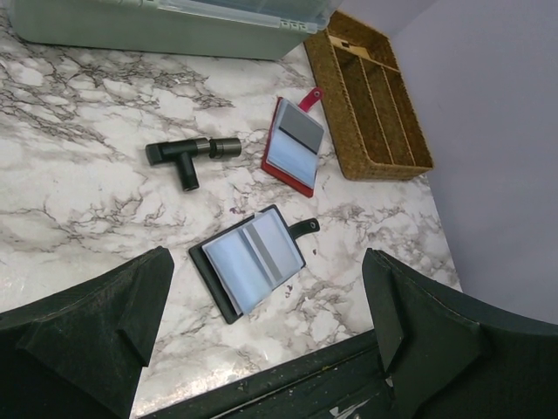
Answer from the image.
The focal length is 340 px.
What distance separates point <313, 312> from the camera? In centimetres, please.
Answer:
50.0
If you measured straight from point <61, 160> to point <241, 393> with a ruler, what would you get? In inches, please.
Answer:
12.9
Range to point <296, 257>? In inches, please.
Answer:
19.6
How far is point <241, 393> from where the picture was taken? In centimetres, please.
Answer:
40.0
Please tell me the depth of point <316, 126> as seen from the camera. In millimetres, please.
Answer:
601
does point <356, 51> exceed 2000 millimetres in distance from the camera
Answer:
no
